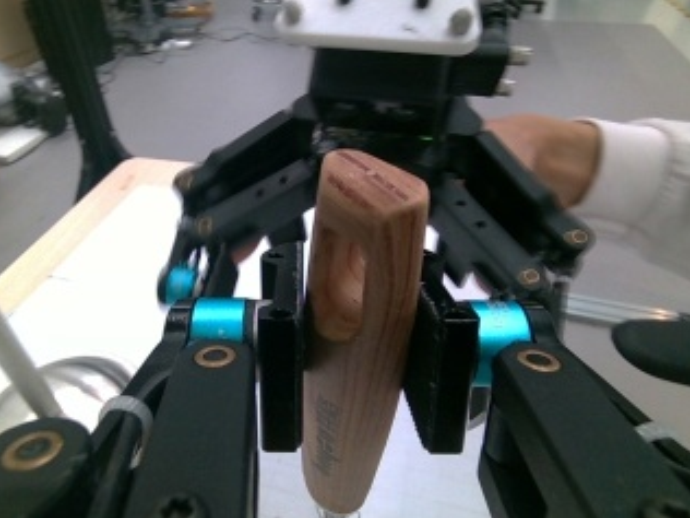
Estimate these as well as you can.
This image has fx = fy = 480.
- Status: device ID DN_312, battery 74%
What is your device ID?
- Your device ID is DN_312.
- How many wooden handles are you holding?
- You are holding one wooden handle.
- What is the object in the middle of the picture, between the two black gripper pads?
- It is a wooden handle with a slot through its upper part.
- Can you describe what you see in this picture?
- Black gripper fingers with shiny blue parts hold a wooden handle above a white-topped table, with a person's arm in a white sleeve on the right and a grey floor behind.
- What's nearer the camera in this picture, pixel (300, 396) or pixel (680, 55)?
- Pixel (300, 396)
